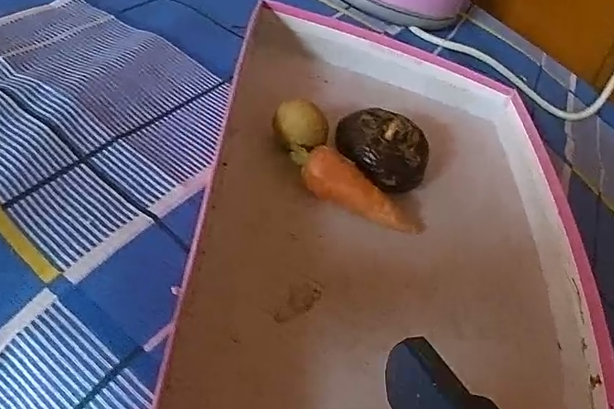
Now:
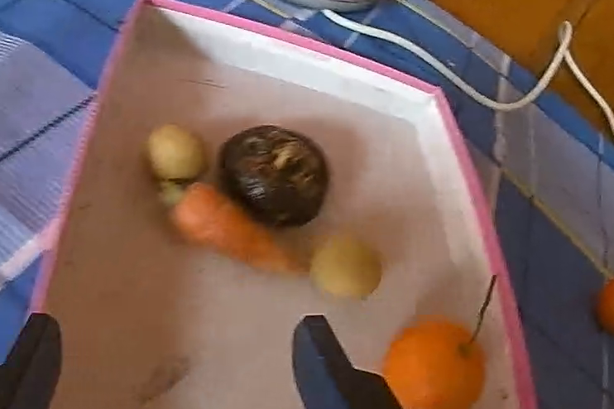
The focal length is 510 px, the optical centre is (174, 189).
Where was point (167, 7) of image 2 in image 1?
[282, 11]
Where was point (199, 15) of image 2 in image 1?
[310, 20]
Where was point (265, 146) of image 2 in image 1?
[375, 123]
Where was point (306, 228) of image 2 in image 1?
[411, 195]
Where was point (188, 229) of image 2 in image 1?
[314, 185]
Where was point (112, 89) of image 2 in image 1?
[243, 73]
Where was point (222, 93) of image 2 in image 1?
[332, 86]
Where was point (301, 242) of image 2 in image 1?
[407, 205]
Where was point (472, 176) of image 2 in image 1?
[547, 165]
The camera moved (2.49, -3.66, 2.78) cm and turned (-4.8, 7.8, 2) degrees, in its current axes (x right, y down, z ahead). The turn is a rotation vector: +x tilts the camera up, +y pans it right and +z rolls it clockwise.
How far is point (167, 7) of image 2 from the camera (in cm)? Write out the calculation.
In image 1: (282, 11)
Lens distortion: too large to triangulate
Depth ≈ 25.4 cm
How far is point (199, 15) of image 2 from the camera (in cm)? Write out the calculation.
In image 1: (310, 20)
Lens distortion: too large to triangulate
Depth ≈ 25.7 cm
